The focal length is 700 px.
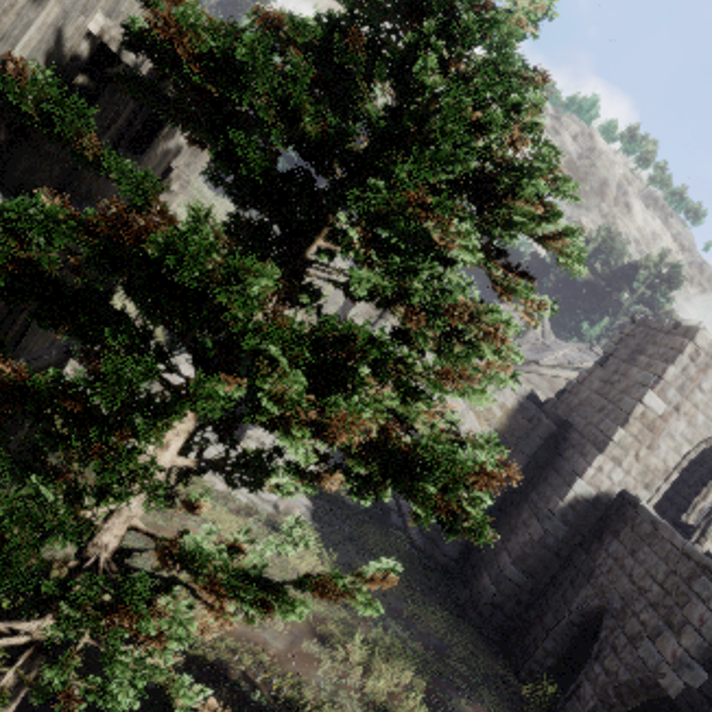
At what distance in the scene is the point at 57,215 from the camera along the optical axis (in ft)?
17.4

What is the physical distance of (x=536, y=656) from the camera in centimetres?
1625

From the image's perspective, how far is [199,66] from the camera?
5.63m

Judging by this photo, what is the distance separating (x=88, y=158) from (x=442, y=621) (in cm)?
1356

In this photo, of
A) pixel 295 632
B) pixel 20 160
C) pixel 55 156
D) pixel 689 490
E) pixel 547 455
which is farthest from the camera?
pixel 689 490

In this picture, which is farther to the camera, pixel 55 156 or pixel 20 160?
pixel 55 156

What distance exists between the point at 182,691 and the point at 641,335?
16.7 m

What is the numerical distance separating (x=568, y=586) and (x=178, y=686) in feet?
40.1

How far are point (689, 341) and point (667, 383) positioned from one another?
122cm

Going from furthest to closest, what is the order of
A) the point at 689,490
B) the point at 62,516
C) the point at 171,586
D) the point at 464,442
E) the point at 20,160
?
the point at 689,490 > the point at 171,586 > the point at 20,160 > the point at 464,442 > the point at 62,516

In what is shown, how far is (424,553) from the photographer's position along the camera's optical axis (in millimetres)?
19589

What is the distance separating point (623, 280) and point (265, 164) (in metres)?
51.1

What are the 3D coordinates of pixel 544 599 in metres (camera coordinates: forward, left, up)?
(17.58, -5.00, -6.35)

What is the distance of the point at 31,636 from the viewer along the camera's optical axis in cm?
760

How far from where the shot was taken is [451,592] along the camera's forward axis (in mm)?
18977

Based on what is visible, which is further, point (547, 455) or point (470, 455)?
point (547, 455)

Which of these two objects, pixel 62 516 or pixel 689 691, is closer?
pixel 62 516

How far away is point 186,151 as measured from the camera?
1196 centimetres

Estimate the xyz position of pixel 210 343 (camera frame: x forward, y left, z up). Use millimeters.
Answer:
(8104, 1518, 131)

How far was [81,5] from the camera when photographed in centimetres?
694

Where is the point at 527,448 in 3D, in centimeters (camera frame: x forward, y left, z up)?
(1992, -512, -272)

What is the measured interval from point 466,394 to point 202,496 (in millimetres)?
4863

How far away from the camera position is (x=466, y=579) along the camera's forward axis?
19784 mm
